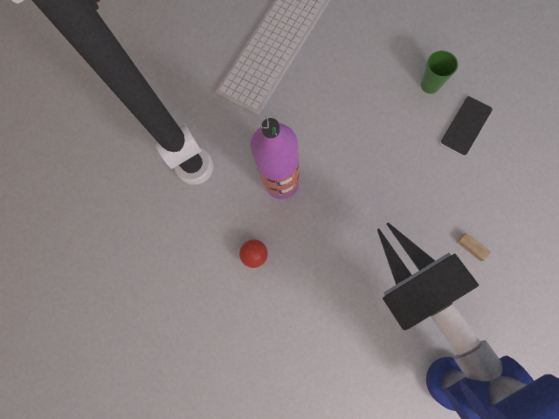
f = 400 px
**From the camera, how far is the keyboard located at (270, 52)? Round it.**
about 102 cm

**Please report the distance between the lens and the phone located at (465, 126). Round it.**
about 95 cm

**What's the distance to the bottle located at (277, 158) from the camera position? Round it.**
about 70 cm

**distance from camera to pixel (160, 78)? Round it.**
about 104 cm

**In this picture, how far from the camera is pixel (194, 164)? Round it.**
about 90 cm

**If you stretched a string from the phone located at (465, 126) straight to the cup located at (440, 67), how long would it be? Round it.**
about 15 cm

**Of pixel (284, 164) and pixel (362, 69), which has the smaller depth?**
pixel (284, 164)

